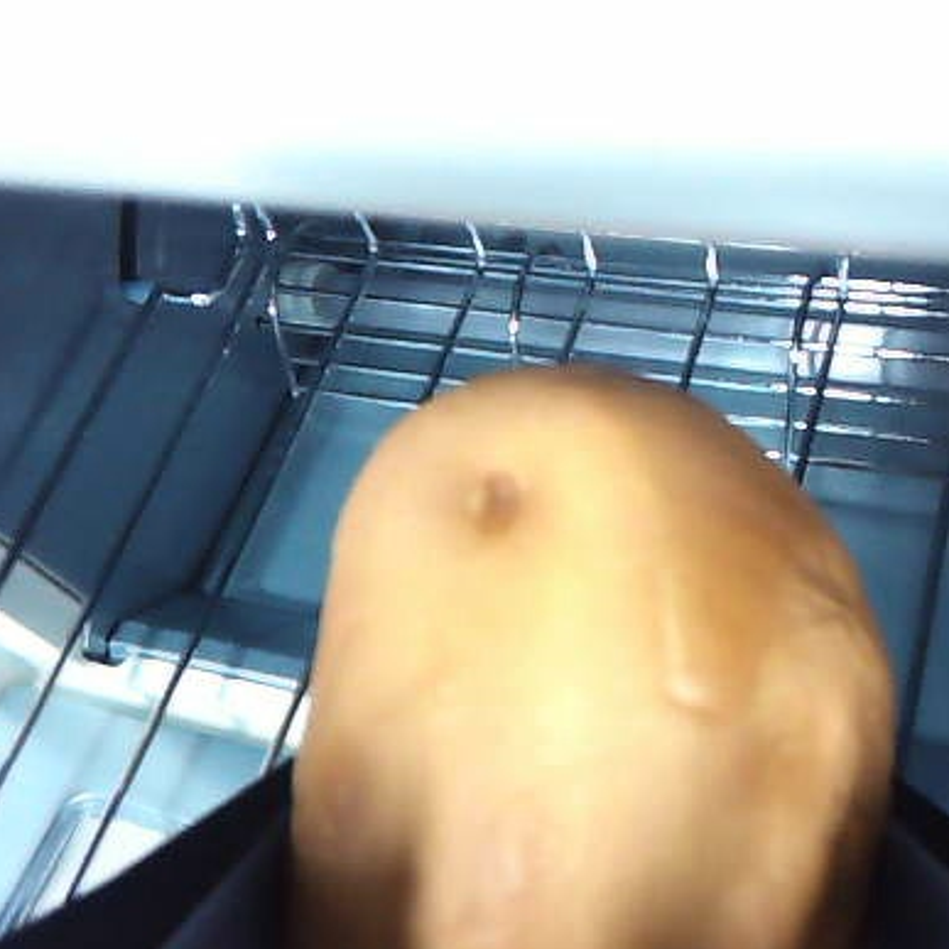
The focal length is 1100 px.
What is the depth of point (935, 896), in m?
0.10
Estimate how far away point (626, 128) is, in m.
0.06
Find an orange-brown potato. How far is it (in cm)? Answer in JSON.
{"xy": [587, 744], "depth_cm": 8.3}
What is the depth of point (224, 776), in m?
0.22
